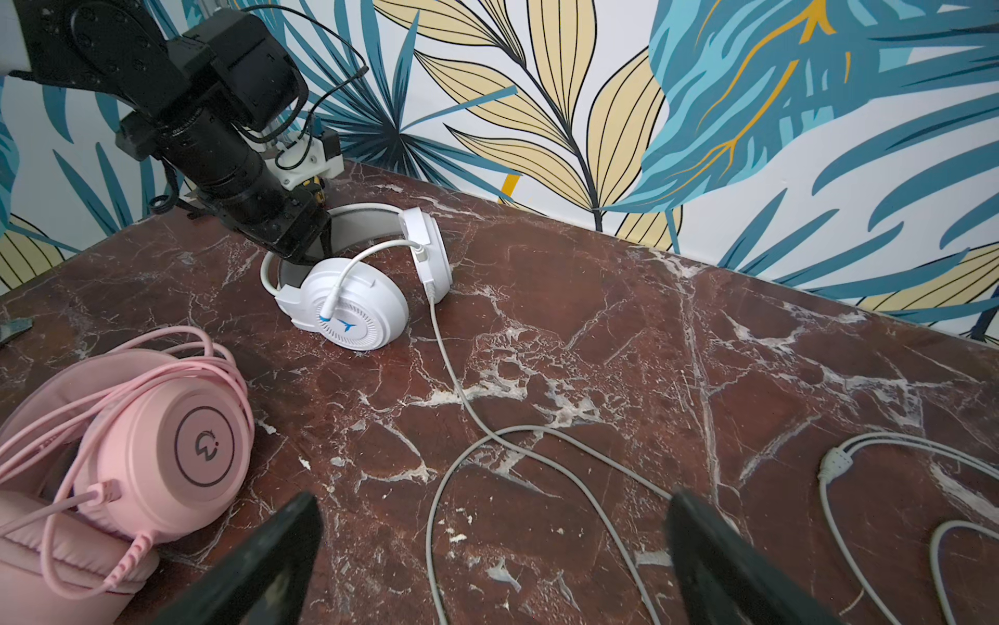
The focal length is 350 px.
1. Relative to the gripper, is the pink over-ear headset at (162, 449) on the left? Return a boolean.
true
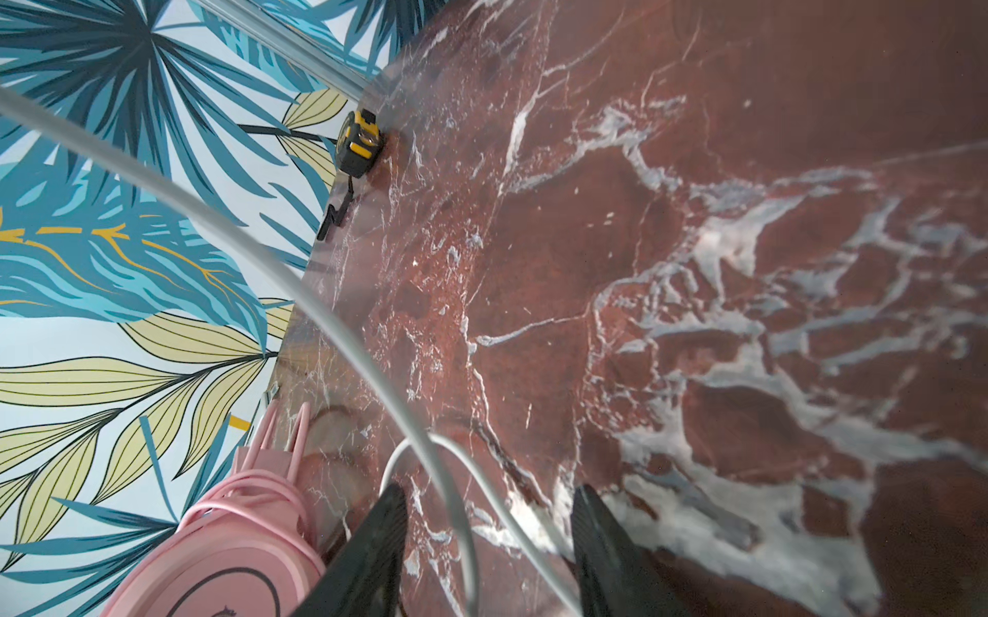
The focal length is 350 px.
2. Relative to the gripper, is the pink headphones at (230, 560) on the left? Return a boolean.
true
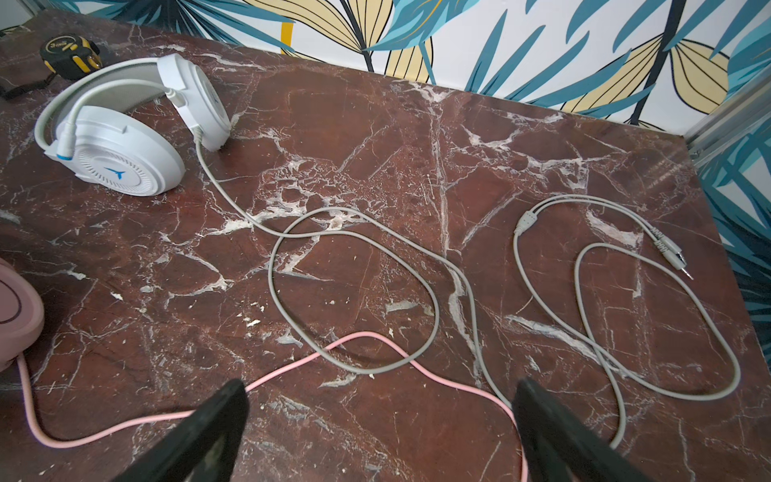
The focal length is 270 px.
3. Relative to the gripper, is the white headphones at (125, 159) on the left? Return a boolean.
true
